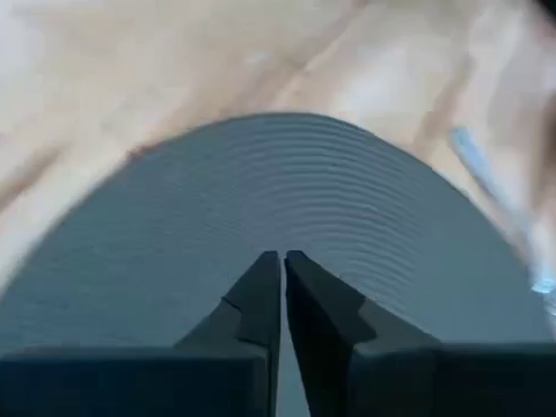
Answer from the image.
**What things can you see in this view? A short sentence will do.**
I can see two dark gripper fingers, a round grey ridged object, a thin light-blue item at the right, and a pale, brown-streaked surface.

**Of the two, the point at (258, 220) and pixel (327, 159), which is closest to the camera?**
The point at (258, 220).

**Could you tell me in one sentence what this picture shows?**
A blurry close-up shows dark gripper fingers over a round, dark grey, finely ridged surface, with a pale cream and brown streaked surface behind it.

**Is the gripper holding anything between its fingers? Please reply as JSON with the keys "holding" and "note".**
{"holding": null, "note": "Nothing is visible between the fingertips, which are over a round grey ridged surface; it is unclear whether they touch it."}

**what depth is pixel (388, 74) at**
27.3 cm.

